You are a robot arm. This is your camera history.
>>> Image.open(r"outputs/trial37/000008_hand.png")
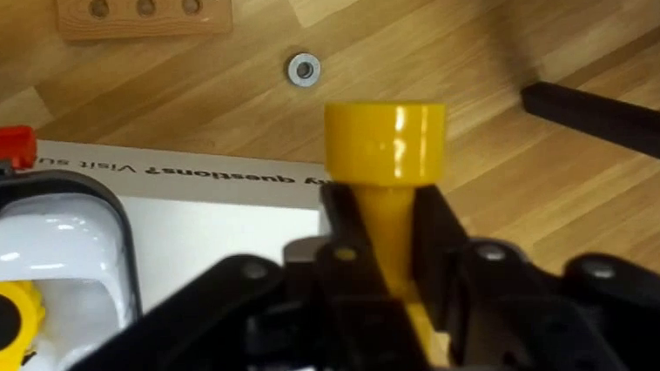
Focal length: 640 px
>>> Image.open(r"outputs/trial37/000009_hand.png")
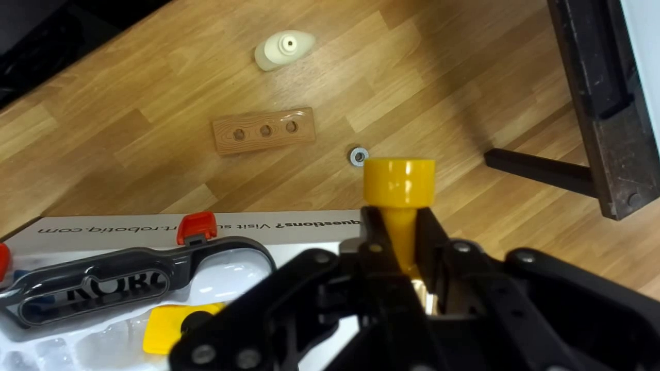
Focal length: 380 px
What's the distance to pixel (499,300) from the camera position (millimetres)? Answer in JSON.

{"value_mm": 93}

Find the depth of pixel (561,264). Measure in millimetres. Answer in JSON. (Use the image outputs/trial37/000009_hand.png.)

{"value_mm": 117}

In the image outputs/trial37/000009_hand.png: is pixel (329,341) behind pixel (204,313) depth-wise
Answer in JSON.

{"value": true}

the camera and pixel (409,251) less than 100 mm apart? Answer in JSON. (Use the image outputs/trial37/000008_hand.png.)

{"value": false}

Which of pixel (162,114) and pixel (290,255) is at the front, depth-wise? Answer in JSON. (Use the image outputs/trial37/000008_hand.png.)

{"value": "pixel (290,255)"}

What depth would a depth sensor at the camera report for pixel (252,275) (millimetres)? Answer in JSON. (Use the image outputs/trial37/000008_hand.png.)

{"value_mm": 118}

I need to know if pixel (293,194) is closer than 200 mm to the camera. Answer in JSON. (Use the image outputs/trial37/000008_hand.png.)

{"value": false}

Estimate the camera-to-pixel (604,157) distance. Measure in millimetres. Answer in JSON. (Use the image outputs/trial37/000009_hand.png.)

{"value_mm": 321}

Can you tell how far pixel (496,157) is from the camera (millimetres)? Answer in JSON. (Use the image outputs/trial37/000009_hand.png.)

{"value_mm": 510}

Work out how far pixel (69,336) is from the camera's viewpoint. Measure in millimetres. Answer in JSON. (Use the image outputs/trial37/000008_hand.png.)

{"value_mm": 342}

